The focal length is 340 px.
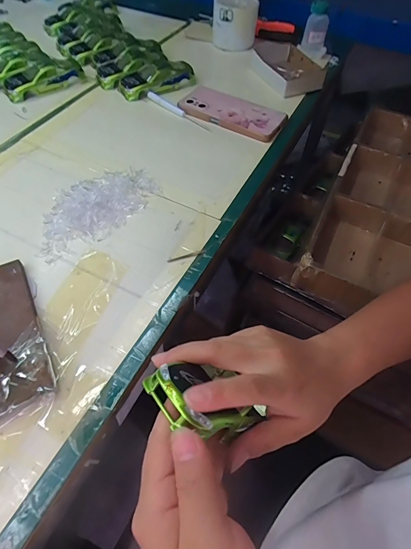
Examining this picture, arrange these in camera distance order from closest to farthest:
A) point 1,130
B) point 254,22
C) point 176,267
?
point 176,267 → point 1,130 → point 254,22

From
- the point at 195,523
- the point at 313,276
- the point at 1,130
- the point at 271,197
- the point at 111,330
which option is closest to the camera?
the point at 195,523

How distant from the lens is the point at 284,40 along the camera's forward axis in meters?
0.631

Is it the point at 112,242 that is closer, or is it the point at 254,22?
the point at 112,242

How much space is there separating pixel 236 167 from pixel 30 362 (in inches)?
13.09

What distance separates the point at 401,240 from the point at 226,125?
12.09 inches

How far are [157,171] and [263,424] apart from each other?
0.334m

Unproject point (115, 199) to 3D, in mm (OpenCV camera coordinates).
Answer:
(-107, -89, 403)

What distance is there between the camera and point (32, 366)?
28.2cm

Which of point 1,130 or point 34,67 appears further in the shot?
point 34,67

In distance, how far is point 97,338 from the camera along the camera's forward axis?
0.309m

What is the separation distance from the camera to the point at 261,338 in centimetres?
24.3

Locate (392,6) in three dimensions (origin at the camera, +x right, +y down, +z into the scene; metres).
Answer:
(0.413, -0.590, 0.751)

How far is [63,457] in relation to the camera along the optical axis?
255mm

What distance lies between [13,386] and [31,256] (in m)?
0.143

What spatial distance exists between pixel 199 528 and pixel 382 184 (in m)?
0.598

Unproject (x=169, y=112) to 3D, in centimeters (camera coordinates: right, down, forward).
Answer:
(-5.5, -24.7, 51.8)

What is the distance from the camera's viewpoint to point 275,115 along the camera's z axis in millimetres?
504

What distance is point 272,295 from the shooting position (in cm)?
53.5

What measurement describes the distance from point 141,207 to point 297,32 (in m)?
0.548

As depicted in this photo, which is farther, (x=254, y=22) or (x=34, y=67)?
(x=254, y=22)

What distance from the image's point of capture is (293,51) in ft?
1.955

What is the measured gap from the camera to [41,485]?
0.244 meters
